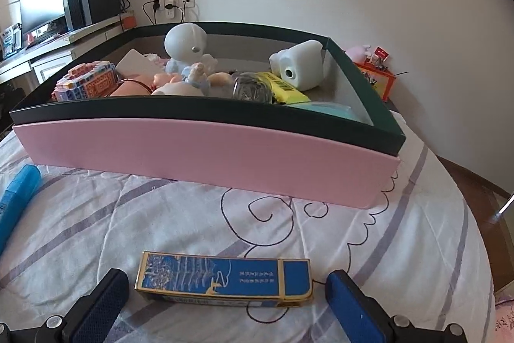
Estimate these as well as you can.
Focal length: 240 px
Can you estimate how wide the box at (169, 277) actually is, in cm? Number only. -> 2.2
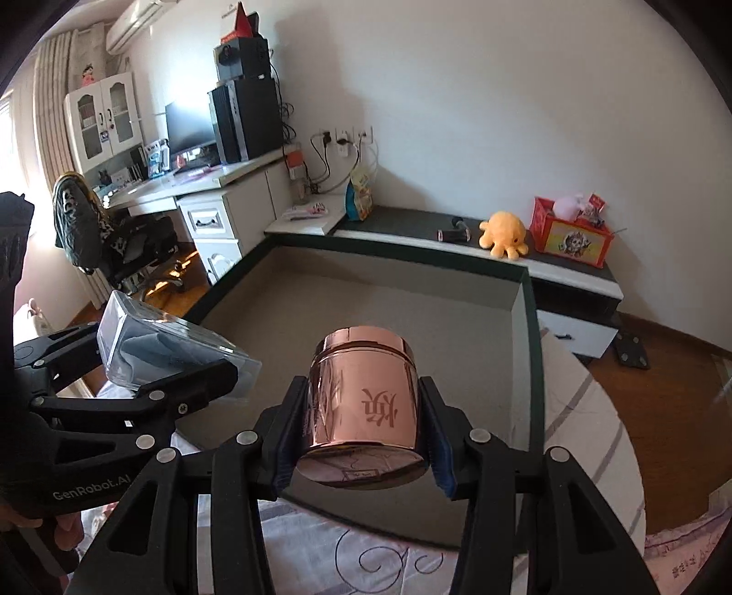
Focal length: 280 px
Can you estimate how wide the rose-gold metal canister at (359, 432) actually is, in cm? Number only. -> 3.6
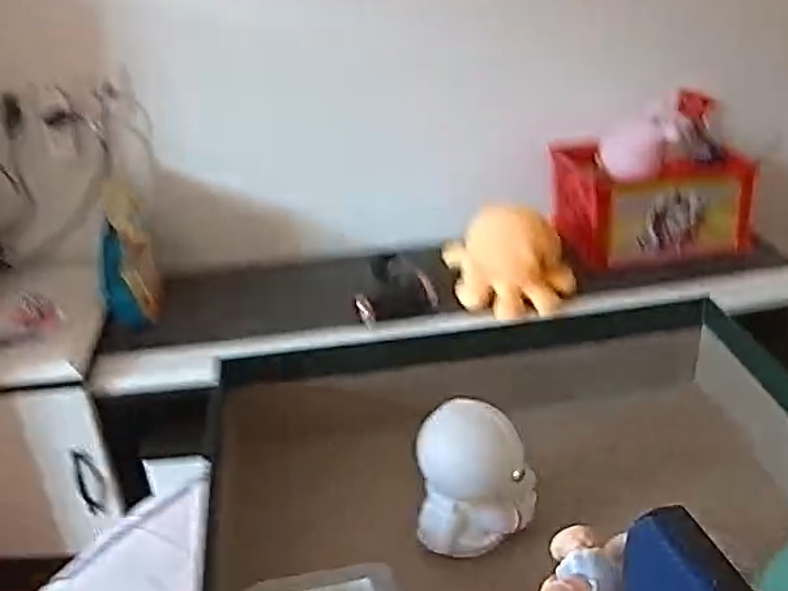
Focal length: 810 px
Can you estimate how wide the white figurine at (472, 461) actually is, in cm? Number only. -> 4.7
